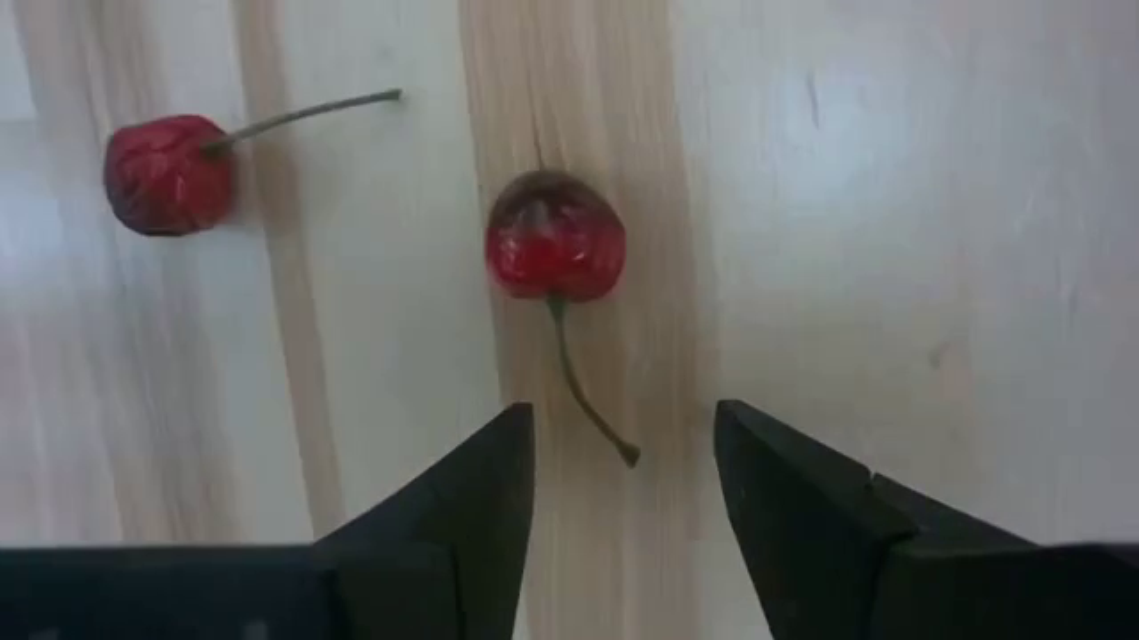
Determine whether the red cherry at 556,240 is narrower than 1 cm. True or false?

False.

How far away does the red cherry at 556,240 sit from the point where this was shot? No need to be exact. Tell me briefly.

The distance from the camera to the red cherry at 556,240 is 9 cm.

